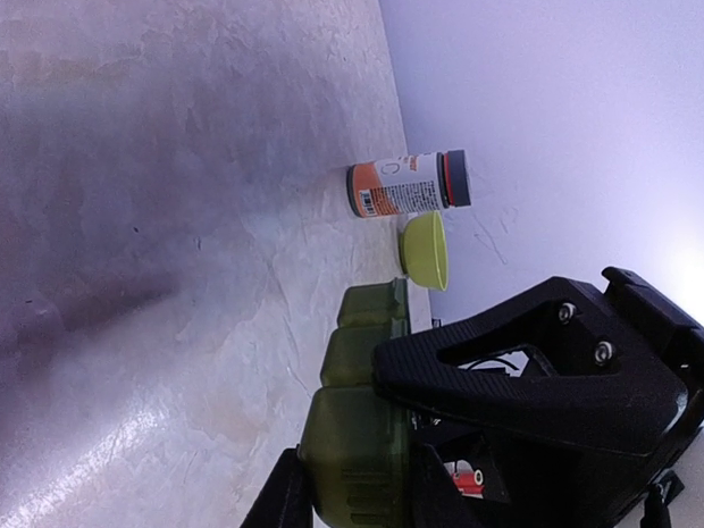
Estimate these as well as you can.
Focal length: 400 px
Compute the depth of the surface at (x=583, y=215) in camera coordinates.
Roughly 66.3 cm.

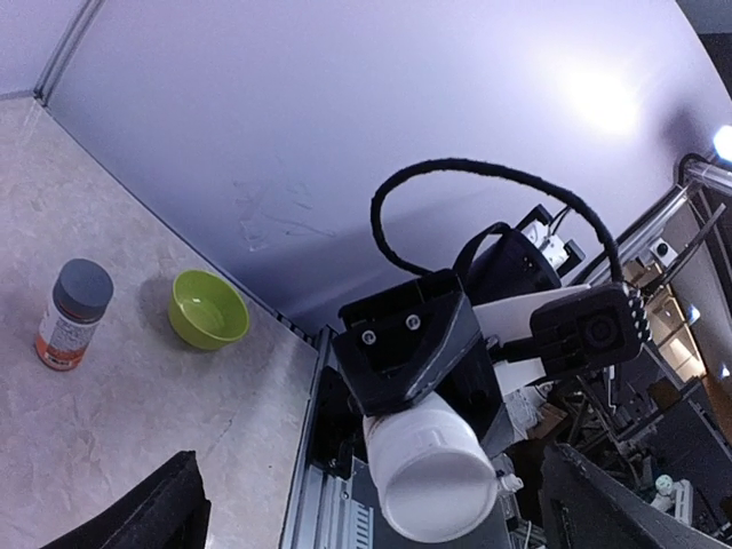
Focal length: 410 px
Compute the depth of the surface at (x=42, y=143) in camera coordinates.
Roughly 45.9 cm.

